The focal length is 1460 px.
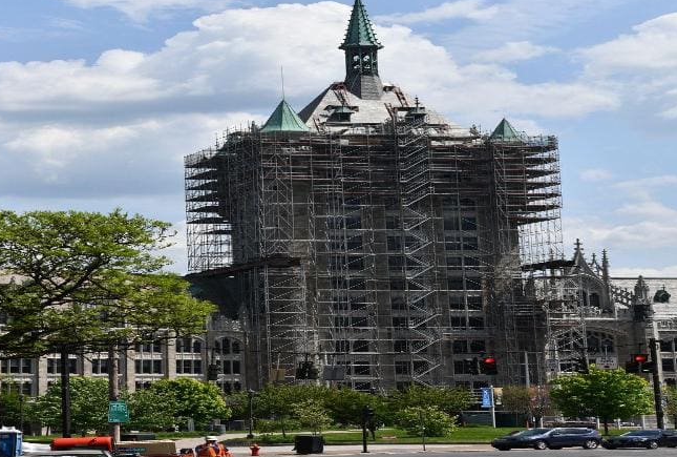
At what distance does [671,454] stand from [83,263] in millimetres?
31835

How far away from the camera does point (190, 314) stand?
175 feet

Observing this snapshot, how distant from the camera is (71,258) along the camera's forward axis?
5061 centimetres

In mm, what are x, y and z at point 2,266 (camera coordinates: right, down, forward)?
(-11903, 1338, 51716)

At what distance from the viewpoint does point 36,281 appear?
165ft

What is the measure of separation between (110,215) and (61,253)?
11.4 ft

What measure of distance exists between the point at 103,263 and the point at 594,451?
37.2 m

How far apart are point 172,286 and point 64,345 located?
4.49m

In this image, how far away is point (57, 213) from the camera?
168 feet

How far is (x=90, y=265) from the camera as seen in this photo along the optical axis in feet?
165

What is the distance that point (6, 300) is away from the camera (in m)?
49.3

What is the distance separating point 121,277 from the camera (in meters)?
51.3

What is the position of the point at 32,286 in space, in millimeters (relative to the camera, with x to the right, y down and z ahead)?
(-10553, 1987, 50251)

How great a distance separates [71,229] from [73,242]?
0.57 meters

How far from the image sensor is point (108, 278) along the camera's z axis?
167 ft

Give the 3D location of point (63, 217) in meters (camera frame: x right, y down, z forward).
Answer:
(-9.63, -0.37, 51.06)

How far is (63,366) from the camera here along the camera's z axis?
192 feet

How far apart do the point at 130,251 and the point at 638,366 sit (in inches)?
1475
